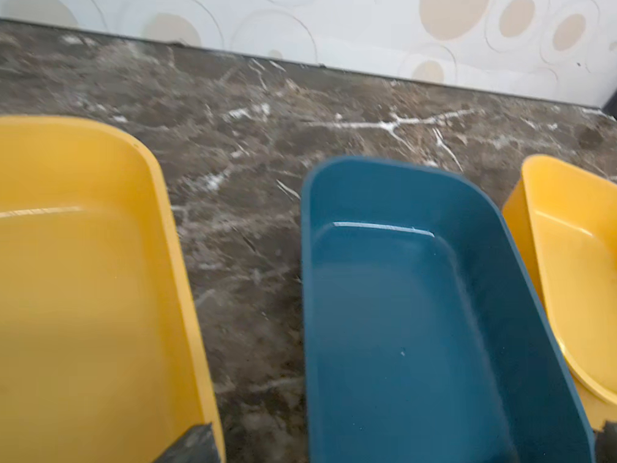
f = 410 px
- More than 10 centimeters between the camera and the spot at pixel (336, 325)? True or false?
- True
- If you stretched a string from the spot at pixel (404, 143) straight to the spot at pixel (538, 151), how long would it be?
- 21.2 centimeters
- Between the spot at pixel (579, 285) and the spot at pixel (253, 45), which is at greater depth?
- The spot at pixel (253, 45)
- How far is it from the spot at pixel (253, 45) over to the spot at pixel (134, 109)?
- 18.5 centimeters
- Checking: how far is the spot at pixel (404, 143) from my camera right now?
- 44.9 centimeters
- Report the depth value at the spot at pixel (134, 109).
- 39.2 centimeters
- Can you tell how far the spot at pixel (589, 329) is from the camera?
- 33.3 centimeters
